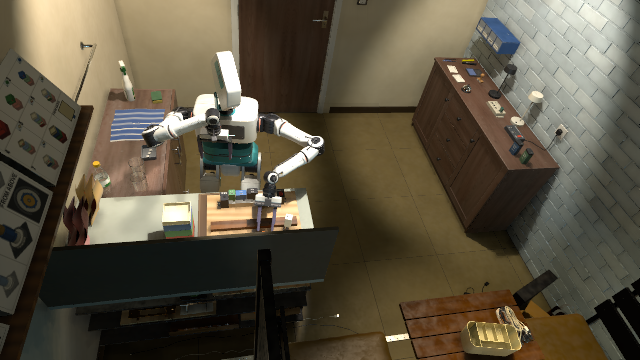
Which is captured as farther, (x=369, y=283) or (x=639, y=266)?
(x=369, y=283)

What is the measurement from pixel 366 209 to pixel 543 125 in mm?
1482

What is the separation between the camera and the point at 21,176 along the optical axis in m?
1.23

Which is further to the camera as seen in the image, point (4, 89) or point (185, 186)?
point (185, 186)

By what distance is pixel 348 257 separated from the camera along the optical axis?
3.00 m

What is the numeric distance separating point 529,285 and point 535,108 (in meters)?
1.33

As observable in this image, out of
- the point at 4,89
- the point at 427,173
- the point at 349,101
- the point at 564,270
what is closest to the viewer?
the point at 4,89

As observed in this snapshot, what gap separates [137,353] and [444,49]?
3541mm

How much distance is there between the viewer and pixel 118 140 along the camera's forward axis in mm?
2388

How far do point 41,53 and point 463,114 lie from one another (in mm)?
2814

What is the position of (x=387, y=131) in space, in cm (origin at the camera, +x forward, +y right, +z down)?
(405.7, 69.4, -49.9)

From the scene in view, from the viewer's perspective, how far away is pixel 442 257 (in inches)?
122.64

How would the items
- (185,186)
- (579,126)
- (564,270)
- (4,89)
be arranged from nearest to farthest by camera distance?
(4,89) → (579,126) → (564,270) → (185,186)

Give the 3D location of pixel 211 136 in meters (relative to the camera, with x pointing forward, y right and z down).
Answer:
(1.794, -0.493, -0.198)

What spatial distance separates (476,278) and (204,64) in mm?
2866

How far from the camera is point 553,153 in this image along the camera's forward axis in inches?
112.33

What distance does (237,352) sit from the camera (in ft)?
8.00

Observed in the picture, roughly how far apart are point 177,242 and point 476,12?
3338 mm

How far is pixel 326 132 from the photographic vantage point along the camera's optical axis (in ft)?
12.85

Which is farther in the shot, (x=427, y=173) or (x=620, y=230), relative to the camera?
(x=427, y=173)

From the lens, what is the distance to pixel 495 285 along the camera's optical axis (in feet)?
9.88

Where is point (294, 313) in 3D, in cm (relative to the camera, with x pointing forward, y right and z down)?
(241.2, -15.6, 81.6)

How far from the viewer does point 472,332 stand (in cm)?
178.0
